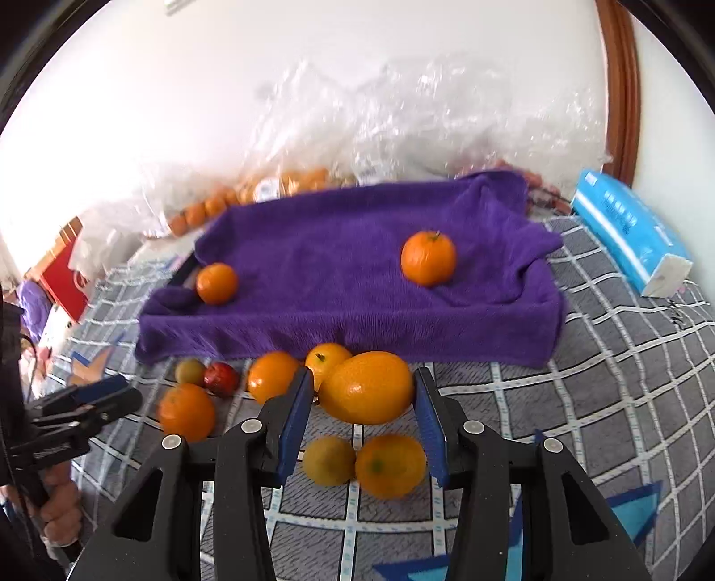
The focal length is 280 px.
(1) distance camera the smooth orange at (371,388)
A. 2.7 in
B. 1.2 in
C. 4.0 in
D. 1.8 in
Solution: C
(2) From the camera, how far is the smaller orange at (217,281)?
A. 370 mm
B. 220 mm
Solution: B
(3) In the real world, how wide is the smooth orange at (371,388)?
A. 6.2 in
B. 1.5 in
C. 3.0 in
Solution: B
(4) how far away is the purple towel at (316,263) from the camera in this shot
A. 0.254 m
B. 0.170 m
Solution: A
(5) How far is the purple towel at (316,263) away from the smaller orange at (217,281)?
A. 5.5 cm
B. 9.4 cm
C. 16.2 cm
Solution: B
